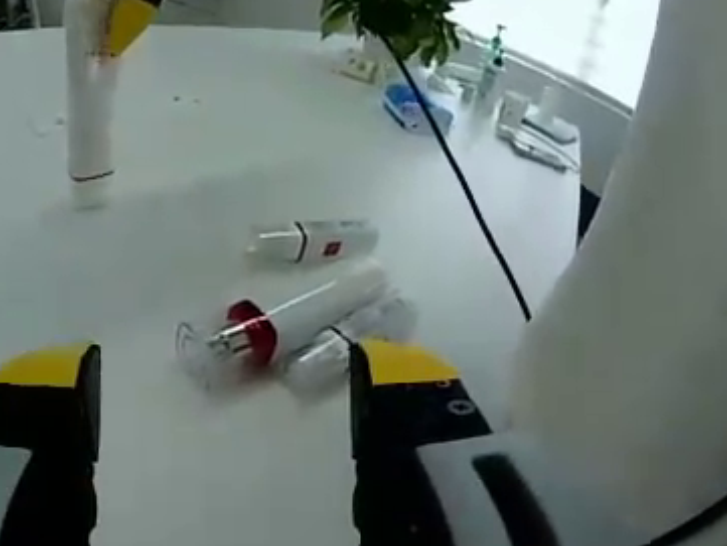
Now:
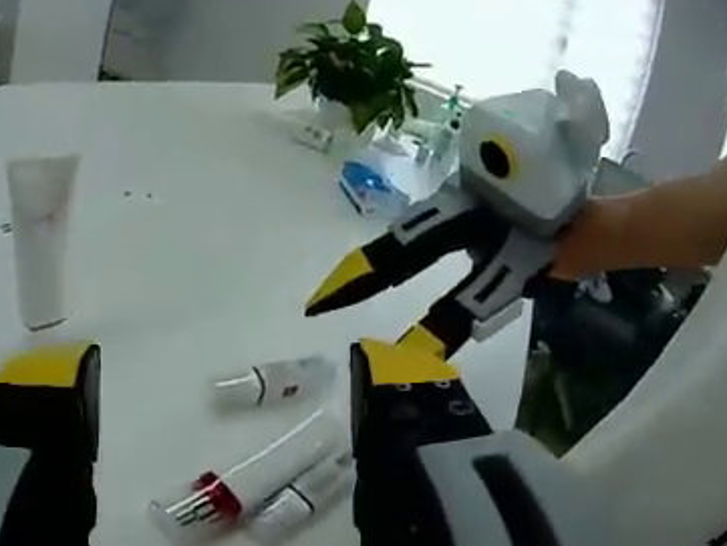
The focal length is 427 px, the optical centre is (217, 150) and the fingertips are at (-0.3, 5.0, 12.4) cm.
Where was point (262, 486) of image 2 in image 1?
[303, 324]
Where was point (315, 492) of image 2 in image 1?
[358, 335]
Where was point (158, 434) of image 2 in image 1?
[192, 281]
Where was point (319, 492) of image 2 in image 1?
[362, 335]
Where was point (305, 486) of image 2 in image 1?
[348, 329]
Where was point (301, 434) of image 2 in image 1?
[344, 282]
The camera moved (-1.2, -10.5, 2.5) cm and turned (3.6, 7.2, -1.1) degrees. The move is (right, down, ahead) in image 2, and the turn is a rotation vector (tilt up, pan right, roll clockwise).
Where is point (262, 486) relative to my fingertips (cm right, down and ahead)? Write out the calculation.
Match in image 1: (303, 324)
Lens distortion: too large to triangulate
Depth by eye ~ 22.8 cm
Right of the camera ~ 3.1 cm
Down from the camera ~ 23.4 cm
Offset = (right, down, depth) - fingertips = (3.1, 23.4, 22.8) - (-0.3, 5.0, 12.4) = (3.4, 18.4, 10.4) cm
If I closed now, would that point be between the fingertips? no
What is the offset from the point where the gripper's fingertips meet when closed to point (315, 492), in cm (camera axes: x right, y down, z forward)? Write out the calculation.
Match in image 1: (358, 335)
Lens distortion: too large to triangulate
Depth by eye ~ 22.4 cm
Right of the camera ~ 6.9 cm
Down from the camera ~ 24.2 cm
Offset = (right, down, depth) - fingertips = (6.9, 24.2, 22.4) - (-0.3, 5.0, 12.4) = (7.2, 19.2, 10.0) cm
If I closed now, would that point be between the fingertips? no
